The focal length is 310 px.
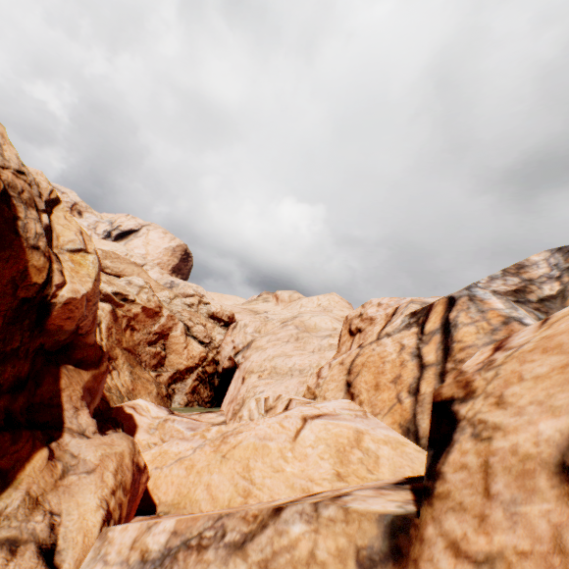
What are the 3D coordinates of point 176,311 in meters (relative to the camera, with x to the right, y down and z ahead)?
(-10.79, 2.80, 30.90)

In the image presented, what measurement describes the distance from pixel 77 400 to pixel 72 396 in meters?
0.19

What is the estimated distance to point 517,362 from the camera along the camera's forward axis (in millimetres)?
4813

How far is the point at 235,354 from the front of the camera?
2644 cm

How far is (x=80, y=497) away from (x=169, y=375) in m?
21.1

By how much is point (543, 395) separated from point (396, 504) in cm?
261

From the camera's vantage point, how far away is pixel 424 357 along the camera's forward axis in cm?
1239

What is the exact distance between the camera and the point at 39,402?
331 inches

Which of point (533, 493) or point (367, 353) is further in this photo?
point (367, 353)

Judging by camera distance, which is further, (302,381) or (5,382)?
(302,381)

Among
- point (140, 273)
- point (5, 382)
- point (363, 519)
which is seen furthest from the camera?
point (140, 273)

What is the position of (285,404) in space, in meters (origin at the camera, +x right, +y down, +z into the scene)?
(0.06, 6.11, 15.60)

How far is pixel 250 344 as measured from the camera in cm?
2579

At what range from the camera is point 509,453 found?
370 cm

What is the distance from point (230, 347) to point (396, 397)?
1918 centimetres

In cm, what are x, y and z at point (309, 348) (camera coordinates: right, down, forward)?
(182, 481, 2296)

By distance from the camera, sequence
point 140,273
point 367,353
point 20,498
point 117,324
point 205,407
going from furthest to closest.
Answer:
1. point 140,273
2. point 205,407
3. point 117,324
4. point 367,353
5. point 20,498

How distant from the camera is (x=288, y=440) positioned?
1127 cm

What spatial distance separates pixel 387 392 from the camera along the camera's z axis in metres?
12.7

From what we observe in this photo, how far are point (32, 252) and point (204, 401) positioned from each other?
80.0ft

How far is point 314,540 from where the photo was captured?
4.55 meters

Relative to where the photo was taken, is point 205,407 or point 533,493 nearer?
point 533,493

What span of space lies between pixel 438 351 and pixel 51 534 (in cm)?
1227
